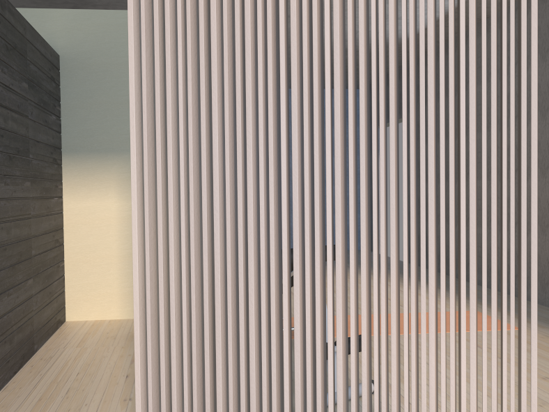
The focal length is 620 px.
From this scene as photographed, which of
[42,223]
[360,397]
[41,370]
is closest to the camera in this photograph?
[360,397]

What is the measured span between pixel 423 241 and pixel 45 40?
12.0 ft

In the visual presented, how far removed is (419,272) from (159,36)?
665 centimetres

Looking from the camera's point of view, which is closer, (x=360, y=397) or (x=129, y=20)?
(x=129, y=20)

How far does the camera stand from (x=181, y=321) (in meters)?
1.62

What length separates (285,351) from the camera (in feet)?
5.35

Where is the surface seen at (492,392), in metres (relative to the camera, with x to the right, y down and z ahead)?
(0.60, 0.51, 1.72)

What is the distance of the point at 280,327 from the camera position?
5.45 ft

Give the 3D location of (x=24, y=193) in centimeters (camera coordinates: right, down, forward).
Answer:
(-154, -8, 377)

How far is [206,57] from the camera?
1598 millimetres

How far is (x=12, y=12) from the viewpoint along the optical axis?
3.59 m

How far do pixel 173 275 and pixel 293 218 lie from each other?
347 millimetres

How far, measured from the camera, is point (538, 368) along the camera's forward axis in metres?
3.57

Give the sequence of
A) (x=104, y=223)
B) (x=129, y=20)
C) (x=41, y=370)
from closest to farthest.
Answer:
(x=129, y=20)
(x=41, y=370)
(x=104, y=223)

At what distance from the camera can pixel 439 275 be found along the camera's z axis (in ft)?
24.5

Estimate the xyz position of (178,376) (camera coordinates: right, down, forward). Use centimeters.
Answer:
(-25, 44, 160)

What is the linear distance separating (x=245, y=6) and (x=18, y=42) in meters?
2.60

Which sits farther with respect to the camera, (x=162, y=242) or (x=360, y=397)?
(x=360, y=397)

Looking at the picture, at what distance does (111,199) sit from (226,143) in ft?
11.9

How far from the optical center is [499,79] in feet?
20.3

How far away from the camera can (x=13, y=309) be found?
3.49 m

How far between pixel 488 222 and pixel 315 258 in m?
5.23

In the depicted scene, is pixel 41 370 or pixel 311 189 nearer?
pixel 311 189
